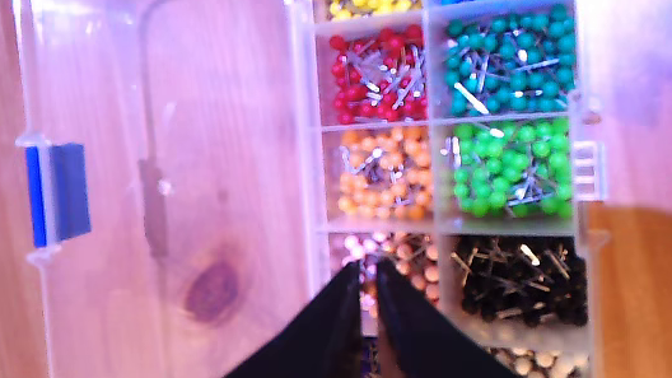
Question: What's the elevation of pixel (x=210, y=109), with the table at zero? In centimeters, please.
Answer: 0.0 centimetres

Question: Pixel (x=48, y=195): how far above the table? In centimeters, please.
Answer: 4.4 centimetres

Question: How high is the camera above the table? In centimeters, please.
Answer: 14.6 centimetres

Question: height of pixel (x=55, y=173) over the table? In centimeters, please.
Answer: 4.0 centimetres

